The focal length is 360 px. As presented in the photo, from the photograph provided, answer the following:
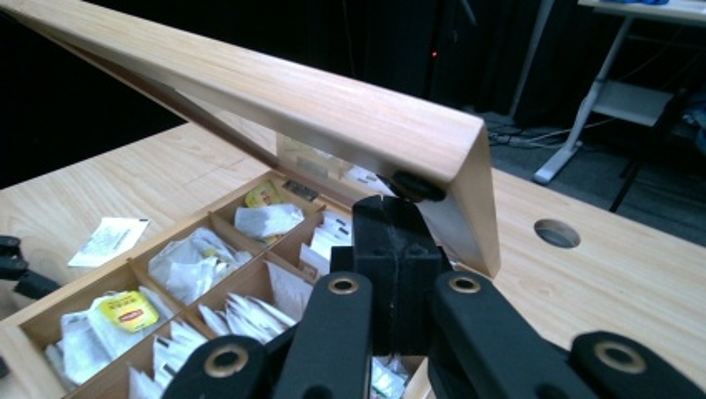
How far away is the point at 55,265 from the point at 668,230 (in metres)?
1.915

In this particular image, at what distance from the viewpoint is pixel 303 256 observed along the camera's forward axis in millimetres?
281

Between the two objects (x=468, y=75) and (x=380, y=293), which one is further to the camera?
(x=468, y=75)

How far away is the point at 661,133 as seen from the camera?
1.209 meters

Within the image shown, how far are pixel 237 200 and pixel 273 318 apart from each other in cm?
12.5

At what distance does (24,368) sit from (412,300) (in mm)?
238

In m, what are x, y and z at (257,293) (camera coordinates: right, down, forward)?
(-0.072, 0.072, 0.275)

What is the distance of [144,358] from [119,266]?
0.255 ft

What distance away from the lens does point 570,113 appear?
1.982 metres

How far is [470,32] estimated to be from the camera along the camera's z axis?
1776 millimetres

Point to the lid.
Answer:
(275, 100)

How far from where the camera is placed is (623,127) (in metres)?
1.817

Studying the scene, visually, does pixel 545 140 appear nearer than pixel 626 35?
No

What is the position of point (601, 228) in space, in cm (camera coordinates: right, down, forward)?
(29.2, 3.4, 42.1)

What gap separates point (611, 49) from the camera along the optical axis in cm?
139.2

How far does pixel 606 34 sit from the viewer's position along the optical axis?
165.0cm

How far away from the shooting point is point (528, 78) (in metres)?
1.968

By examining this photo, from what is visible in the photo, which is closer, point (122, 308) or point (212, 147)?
point (122, 308)
